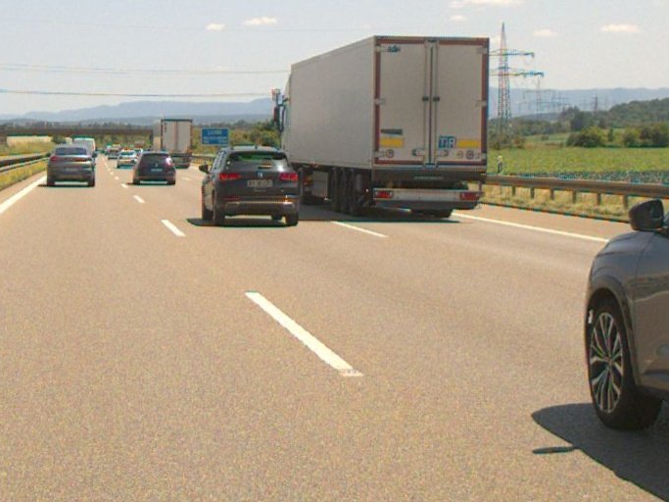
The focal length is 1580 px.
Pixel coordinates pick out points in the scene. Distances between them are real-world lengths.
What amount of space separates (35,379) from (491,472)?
385 centimetres

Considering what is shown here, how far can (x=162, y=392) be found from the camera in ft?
33.1

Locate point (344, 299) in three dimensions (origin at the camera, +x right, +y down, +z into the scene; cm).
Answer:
(9, 48, 1687)

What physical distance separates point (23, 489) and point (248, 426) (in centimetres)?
198

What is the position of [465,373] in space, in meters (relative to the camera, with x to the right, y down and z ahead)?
(0.91, 0.82, 11.52)

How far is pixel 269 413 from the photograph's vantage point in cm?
943

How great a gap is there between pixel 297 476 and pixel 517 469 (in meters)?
1.12

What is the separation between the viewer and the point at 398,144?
115 ft

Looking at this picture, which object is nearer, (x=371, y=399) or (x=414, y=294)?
(x=371, y=399)

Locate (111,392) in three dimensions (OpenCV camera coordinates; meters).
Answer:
(-1.43, 0.87, 10.13)

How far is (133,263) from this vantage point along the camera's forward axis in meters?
21.4

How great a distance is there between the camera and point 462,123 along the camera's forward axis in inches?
1385

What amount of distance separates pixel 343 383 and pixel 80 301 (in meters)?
5.90

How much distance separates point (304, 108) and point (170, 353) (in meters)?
34.5

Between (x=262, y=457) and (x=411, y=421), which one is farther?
(x=411, y=421)

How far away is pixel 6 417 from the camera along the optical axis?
9.19 meters

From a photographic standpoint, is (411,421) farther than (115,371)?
No

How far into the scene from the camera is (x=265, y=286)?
18.1 m

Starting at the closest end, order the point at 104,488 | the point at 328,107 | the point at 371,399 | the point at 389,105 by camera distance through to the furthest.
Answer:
the point at 104,488 → the point at 371,399 → the point at 389,105 → the point at 328,107

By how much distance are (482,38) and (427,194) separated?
347cm

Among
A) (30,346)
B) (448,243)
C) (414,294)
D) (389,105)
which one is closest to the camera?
(30,346)

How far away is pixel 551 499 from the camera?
7358 mm

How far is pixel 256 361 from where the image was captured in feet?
38.7
